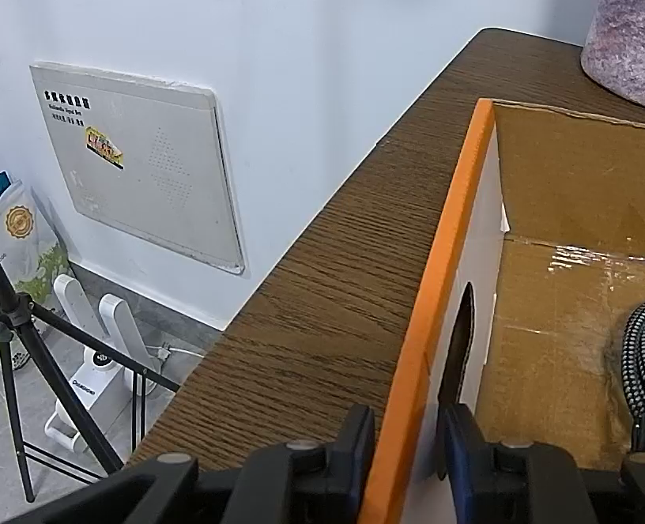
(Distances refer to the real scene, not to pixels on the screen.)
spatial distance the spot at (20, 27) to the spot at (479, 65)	825 mm
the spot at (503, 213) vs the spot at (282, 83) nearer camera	the spot at (503, 213)
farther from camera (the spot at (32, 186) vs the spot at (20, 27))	the spot at (32, 186)
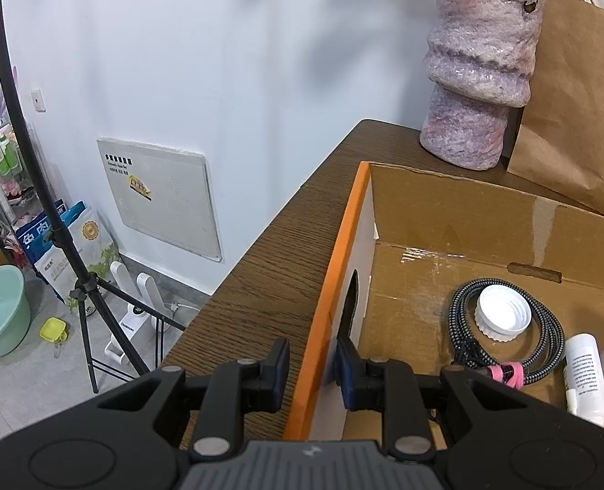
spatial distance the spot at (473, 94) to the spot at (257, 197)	508 mm
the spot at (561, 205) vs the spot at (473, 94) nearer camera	the spot at (561, 205)
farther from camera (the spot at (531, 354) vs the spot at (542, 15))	the spot at (542, 15)
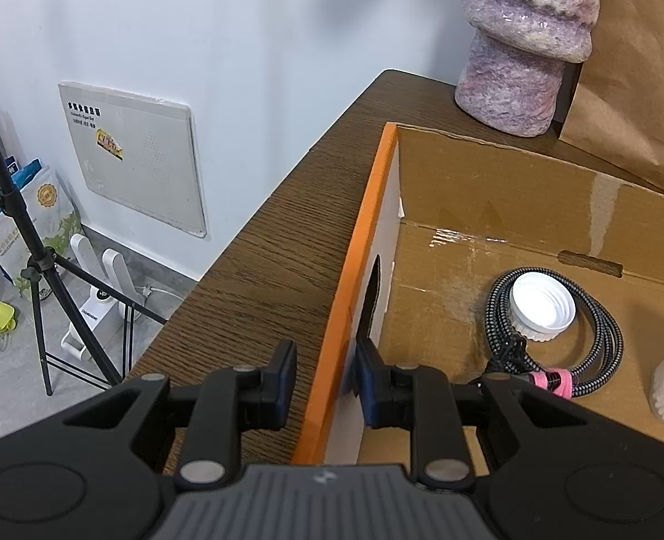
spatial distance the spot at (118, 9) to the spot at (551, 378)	816 mm
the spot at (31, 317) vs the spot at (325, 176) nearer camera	the spot at (325, 176)
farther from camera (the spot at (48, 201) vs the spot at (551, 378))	the spot at (48, 201)
